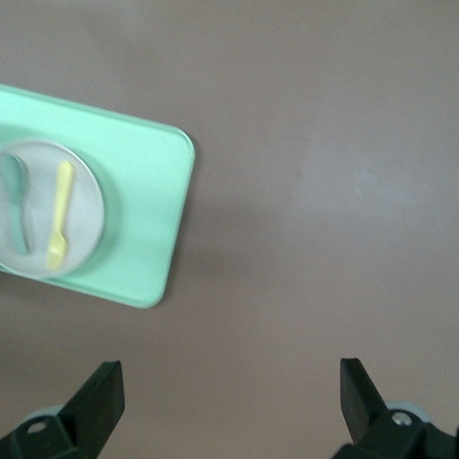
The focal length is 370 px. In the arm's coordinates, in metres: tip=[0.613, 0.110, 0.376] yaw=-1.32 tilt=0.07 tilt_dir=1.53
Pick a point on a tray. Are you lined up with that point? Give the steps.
Tray: at (148, 192)
Where the gripper would land: (264, 247)
Error right in the picture ≈ -0.165 m
Error up in the picture ≈ 0.081 m
Picture right, in the arm's axes = (cos(yaw), sin(yaw)) = (cos(-1.32), sin(-1.32)) = (0.248, -0.969)
Picture up, in the arm's axes = (-sin(yaw), cos(yaw)) = (0.969, 0.248)
Move = error right · picture right + error up · picture up = -0.165 · (0.248, -0.969) + 0.081 · (0.969, 0.248) = (0.038, 0.180) m
Goal = tip + move = (0.613, 0.110) + (0.038, 0.180) = (0.651, 0.290) m
Distance to move = √(0.038² + 0.180²) = 0.184 m
Lined up (within 0.02 m)? 0.184 ≥ 0.02, so no
